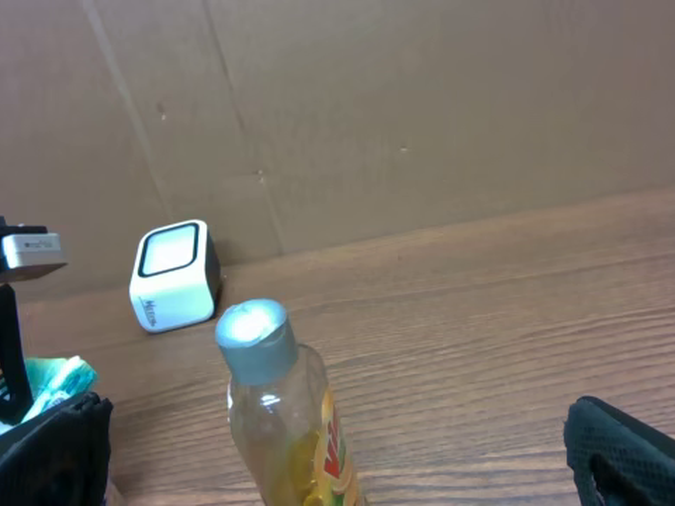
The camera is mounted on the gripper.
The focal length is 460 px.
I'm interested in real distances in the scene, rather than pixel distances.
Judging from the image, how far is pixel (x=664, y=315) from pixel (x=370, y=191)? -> 14.3 inches.
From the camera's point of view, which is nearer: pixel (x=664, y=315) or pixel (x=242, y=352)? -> Pixel (x=242, y=352).
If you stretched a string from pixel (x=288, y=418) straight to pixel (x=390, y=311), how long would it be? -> 11.2 inches.
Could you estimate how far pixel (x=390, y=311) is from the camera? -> 18.5 inches.
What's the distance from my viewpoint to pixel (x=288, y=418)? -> 7.7 inches.
